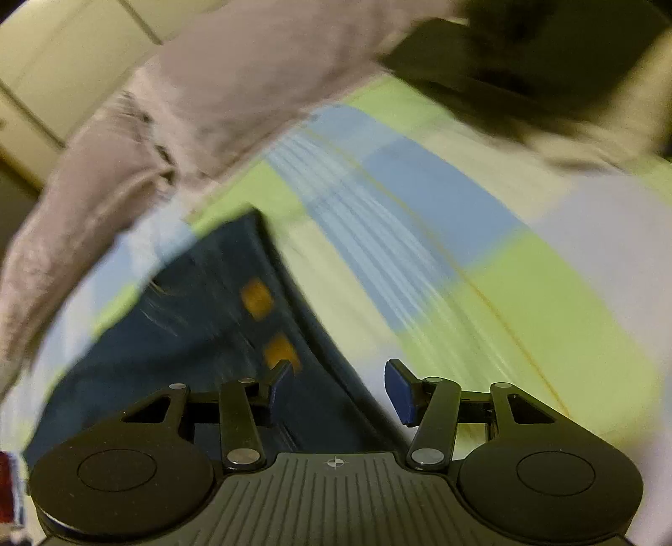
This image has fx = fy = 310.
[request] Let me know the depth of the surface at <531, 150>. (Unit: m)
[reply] 0.23 m
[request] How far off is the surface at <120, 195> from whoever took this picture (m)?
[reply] 0.47 m
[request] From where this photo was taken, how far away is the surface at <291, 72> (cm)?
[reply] 42 cm
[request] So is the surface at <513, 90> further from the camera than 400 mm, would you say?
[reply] No
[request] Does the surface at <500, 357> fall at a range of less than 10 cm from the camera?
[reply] No
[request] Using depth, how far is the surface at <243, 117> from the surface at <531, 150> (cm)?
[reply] 40 cm
